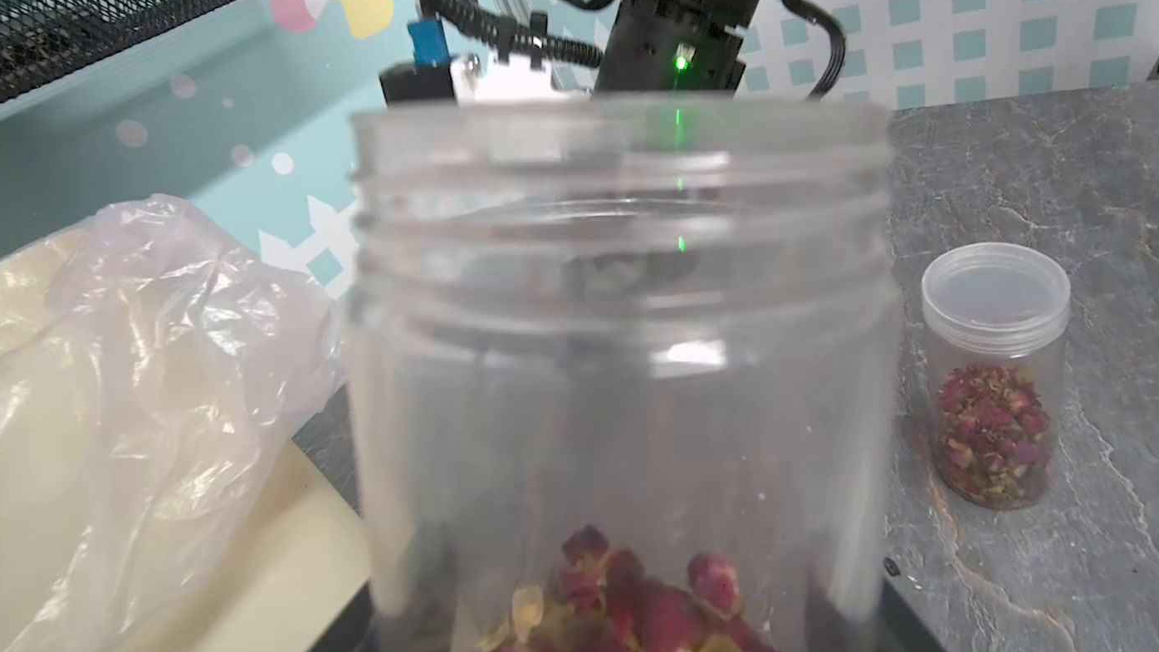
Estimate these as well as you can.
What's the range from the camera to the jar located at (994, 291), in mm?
~242 mm.
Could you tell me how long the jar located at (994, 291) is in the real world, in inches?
~5.0 in.
